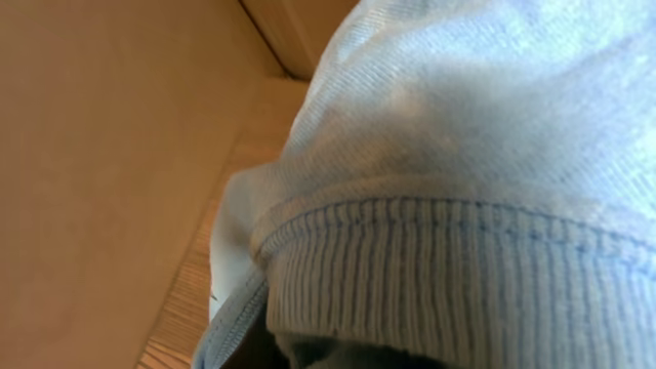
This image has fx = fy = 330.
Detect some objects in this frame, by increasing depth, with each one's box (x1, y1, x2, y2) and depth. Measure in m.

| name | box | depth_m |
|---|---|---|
| brown cardboard box | [0, 0, 284, 369] | 0.306 |
| brown cardboard box | [242, 0, 358, 80] | 0.375 |

